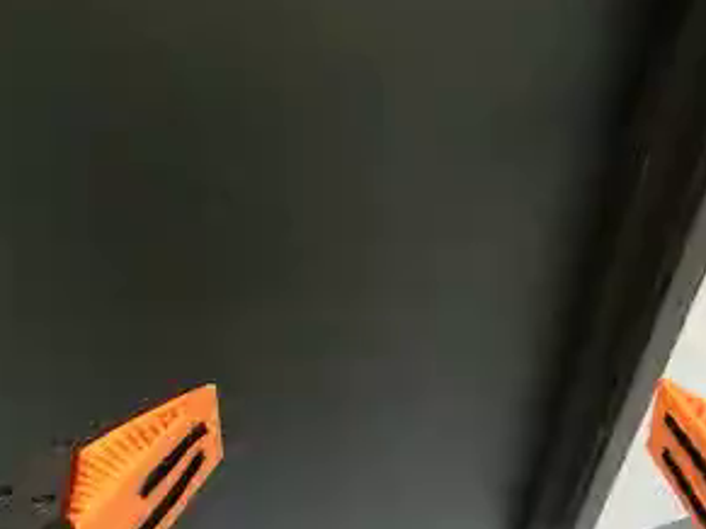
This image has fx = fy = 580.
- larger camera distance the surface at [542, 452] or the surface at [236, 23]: The surface at [542, 452]
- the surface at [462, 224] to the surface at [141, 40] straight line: 267 millimeters
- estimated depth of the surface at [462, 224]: 481 millimeters
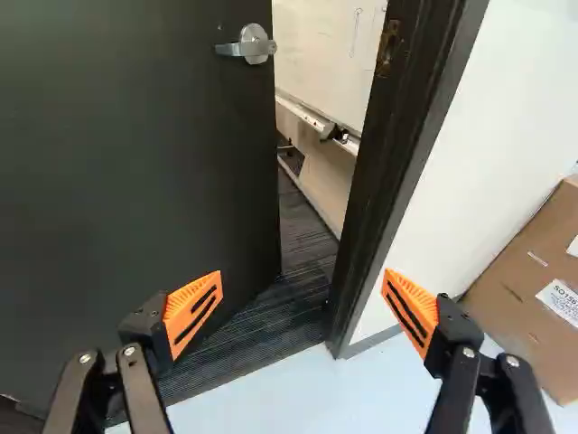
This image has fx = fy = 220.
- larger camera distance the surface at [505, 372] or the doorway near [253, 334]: The doorway near [253, 334]
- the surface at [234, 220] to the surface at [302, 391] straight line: 689 millimeters
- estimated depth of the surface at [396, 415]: 743 millimeters
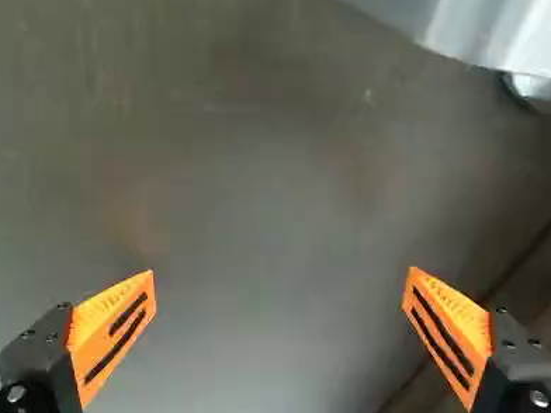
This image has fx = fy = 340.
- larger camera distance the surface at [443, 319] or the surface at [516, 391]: The surface at [443, 319]
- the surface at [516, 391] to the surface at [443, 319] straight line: 37 millimeters
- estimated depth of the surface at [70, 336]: 125 millimeters
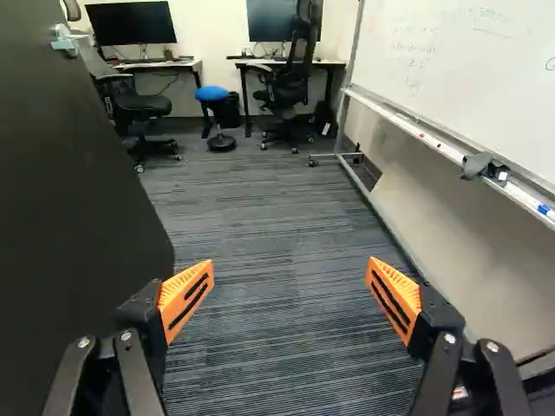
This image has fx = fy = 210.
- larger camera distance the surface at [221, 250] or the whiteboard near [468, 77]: The surface at [221, 250]
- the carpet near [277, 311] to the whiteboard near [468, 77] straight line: 1197 millimeters
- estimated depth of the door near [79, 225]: 436 millimeters
